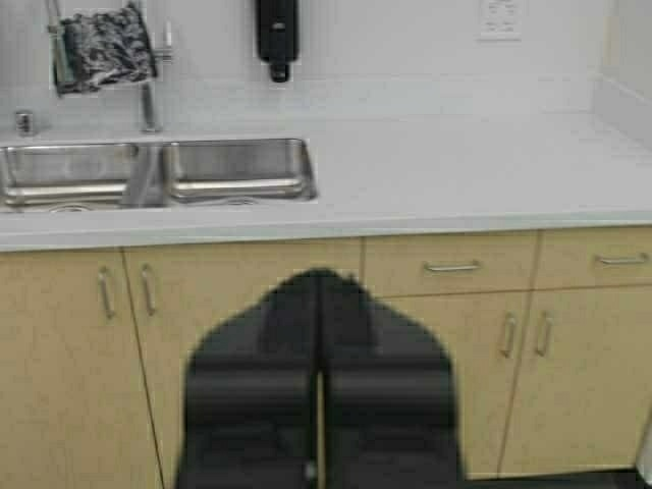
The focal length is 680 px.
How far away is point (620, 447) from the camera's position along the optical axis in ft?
5.069

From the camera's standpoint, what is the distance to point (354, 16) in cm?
152.6

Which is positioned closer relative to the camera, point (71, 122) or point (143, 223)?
point (143, 223)

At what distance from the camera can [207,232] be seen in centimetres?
114.6

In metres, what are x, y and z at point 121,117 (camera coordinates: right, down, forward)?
(-0.483, -0.343, 1.596)

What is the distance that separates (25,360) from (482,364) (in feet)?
2.921

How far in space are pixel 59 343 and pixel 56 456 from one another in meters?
0.306

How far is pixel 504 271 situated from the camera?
49.68 inches

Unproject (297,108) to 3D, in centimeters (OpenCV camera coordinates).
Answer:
(-6.8, -36.9, 161.4)

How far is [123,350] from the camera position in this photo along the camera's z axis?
50.65 inches

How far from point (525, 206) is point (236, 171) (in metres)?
0.671

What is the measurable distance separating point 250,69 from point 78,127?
0.424m

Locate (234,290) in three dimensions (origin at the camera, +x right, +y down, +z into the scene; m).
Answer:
(-0.168, 0.051, 1.236)

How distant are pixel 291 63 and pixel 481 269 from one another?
0.672 m

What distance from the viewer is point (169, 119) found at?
1.599 m

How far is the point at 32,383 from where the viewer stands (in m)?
1.311

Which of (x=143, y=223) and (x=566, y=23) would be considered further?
(x=566, y=23)

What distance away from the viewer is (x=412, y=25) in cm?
154.8

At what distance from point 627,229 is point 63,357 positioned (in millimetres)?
1078

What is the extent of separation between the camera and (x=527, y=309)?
4.301ft
